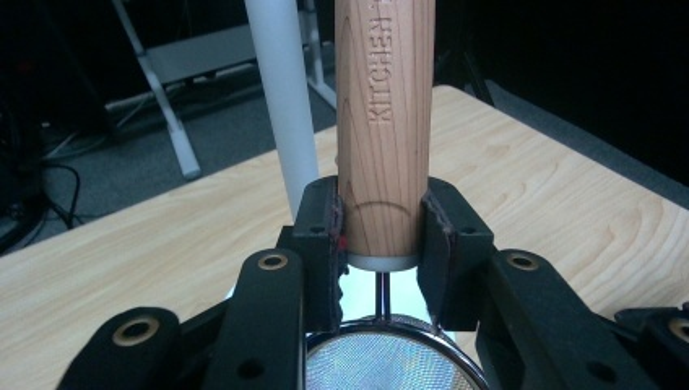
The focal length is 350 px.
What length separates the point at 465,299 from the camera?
7.9 centimetres

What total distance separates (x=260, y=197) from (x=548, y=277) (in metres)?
0.397

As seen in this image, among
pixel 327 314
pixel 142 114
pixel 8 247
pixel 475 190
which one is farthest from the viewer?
pixel 142 114

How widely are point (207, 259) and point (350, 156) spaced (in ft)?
1.090

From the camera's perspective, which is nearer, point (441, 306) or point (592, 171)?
point (441, 306)

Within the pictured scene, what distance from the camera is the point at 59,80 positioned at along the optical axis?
1.465m

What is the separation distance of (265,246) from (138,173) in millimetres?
1346

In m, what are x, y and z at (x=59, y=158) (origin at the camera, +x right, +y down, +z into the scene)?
(-1.283, -0.166, 1.572)

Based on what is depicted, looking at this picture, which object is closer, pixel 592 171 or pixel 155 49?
pixel 592 171

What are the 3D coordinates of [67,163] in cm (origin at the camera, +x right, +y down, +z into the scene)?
(-122.4, -14.2, 154.3)

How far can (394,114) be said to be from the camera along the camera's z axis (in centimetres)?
8.5

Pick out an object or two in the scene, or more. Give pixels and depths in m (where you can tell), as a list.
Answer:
- round metal mesh (382,369)
- light wooden handle (382,122): 0.086 m

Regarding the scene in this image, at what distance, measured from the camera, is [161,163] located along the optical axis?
1511 mm

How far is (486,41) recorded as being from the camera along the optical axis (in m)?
1.471

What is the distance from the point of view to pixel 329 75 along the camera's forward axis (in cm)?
199.4

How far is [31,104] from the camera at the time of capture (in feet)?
5.258

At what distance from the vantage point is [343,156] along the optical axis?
3.60 inches

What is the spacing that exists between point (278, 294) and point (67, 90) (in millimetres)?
1911
